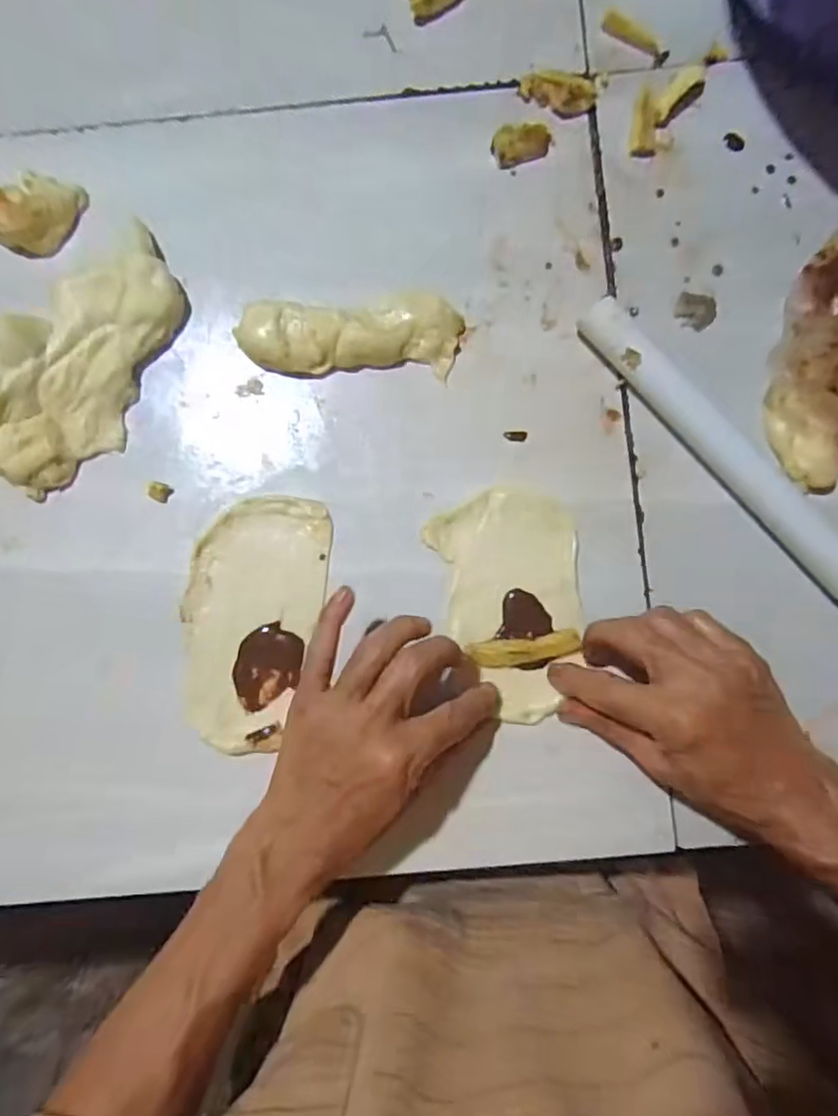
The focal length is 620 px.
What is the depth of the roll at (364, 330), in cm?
38.5
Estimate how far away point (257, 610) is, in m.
0.38
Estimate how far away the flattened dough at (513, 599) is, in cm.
38.0
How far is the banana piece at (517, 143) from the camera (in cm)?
39.6
